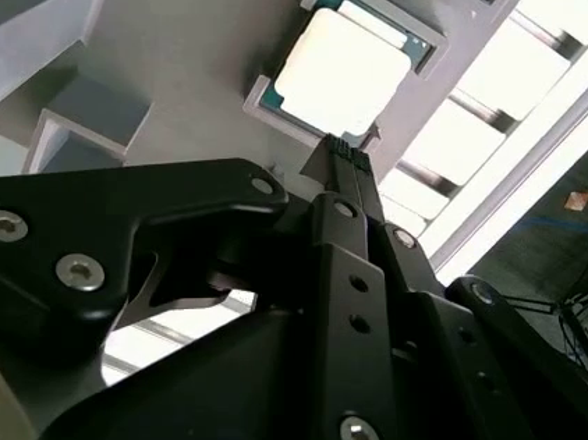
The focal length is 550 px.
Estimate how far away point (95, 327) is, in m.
0.073
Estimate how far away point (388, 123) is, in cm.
24.1
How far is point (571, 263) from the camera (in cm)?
135.0
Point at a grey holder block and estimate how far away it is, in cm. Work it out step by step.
Location: (87, 130)
Edge pixels: (41, 118), (125, 154)
Apparent span = √((125 - 41)² + (154 - 118)²) = 91 px
Physical span ≈ 3.3 cm
Depth = focal length · physical span / apparent span = 550 · 3.3 / 91 = 19.9 cm
